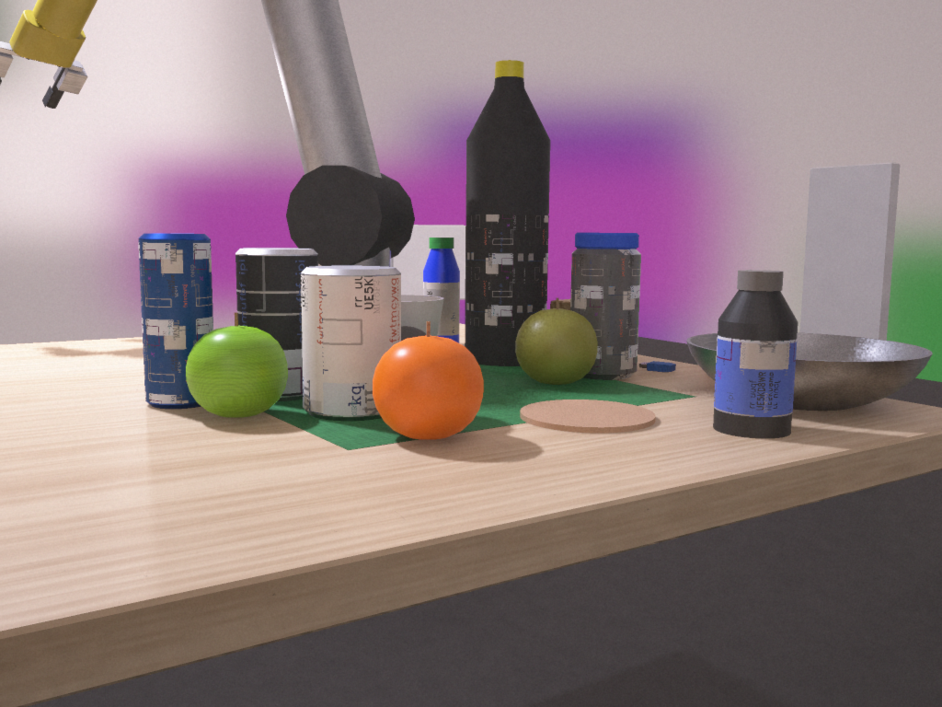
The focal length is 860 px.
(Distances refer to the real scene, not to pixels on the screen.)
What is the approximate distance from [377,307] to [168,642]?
1.076 feet

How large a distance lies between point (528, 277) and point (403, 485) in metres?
0.450

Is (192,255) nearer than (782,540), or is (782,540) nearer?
(192,255)

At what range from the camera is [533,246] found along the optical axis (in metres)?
0.879

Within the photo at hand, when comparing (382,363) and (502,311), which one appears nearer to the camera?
(382,363)

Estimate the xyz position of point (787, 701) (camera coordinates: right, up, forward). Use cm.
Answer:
(57.1, -62.5, 154.3)

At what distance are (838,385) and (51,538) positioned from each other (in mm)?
525

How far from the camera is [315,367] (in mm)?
623

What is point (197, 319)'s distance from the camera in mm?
657

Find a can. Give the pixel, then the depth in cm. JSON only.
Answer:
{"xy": [173, 311], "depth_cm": 64.7}

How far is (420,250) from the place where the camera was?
249.1 cm

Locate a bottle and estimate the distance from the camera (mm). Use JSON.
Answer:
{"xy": [505, 219], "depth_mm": 867}

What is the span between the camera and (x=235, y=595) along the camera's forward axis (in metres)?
0.337

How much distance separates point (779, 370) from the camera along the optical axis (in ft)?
1.897

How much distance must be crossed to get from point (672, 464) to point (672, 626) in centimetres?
144.7

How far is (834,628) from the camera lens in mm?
1831

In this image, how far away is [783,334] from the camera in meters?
0.575

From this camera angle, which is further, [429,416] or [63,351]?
[63,351]

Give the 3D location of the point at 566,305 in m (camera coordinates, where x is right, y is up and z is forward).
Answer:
(0.101, 0.051, 0.910)
